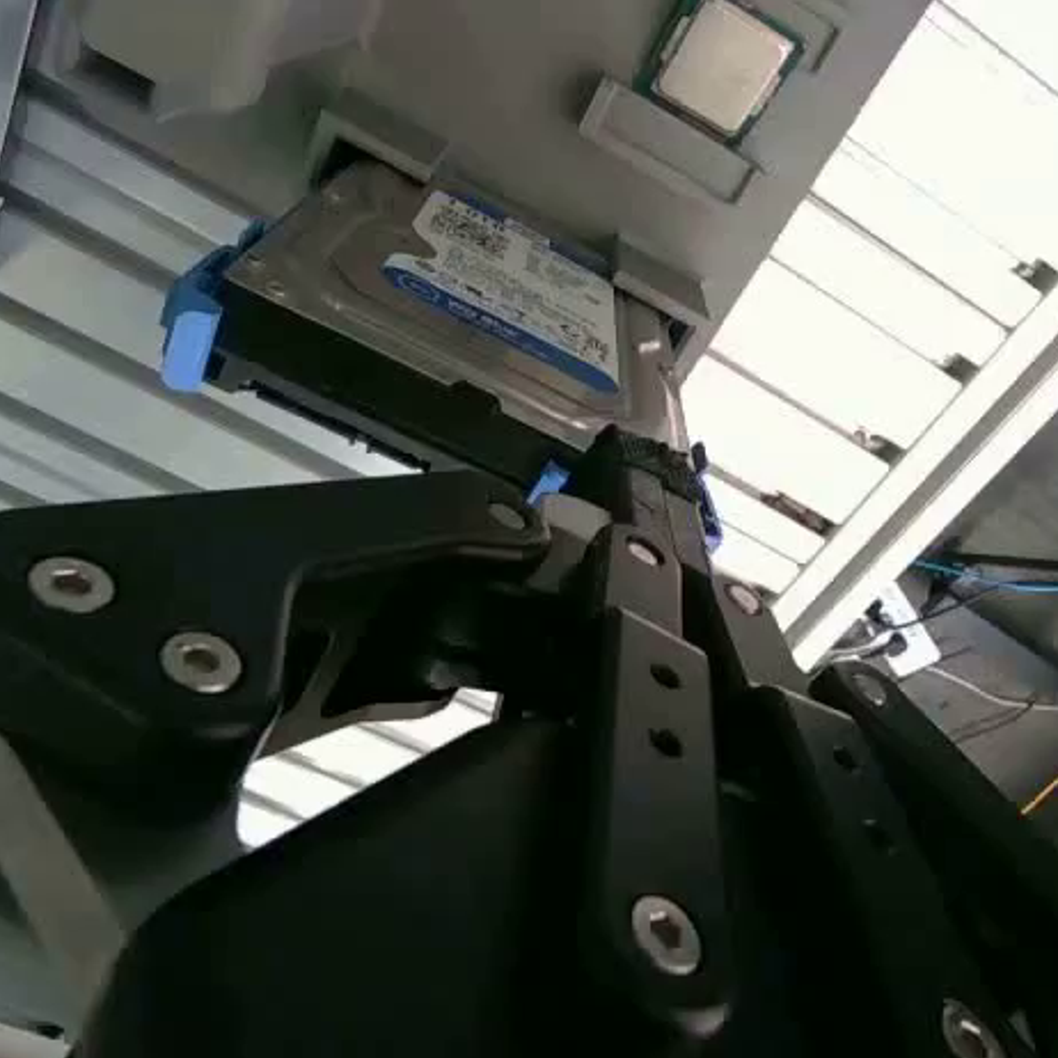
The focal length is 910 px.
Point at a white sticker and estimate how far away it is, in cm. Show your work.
Pixel: (498, 275)
Edges: (419, 235), (616, 336)
Size in the image = sqrt((616 - 419)**2 + (336 - 235)**2) = 221 px
Real size ~ 5.6 cm
Depth = focal length * real size / size in the image = 910 * 5.6 / 221 = 23.1 cm
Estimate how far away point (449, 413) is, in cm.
17.5
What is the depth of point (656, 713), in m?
0.088
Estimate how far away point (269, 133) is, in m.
0.285
